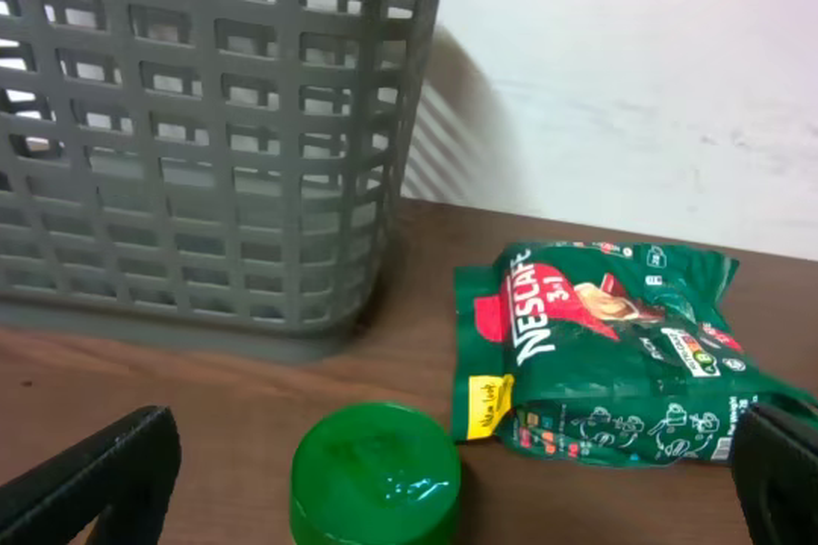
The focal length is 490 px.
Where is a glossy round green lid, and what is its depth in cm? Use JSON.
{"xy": [374, 483], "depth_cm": 18.3}
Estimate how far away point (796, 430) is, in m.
0.079
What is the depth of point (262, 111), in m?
0.229
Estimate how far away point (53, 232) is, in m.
0.269
